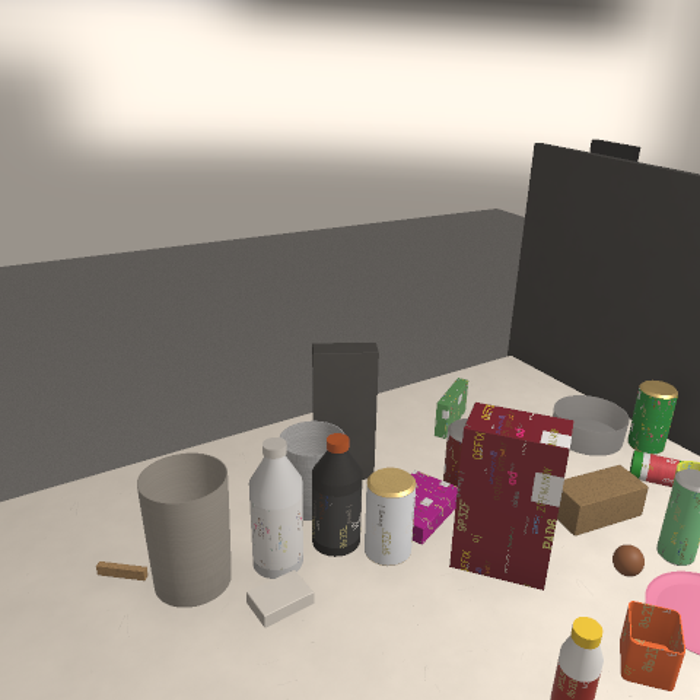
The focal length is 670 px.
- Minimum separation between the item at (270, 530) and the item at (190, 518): 1.0 inches
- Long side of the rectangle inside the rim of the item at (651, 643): 2.5 inches
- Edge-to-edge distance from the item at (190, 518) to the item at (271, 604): 1.5 inches
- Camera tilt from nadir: 65 degrees
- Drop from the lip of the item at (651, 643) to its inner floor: 2.2 inches
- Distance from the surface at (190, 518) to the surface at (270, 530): 4.4 inches
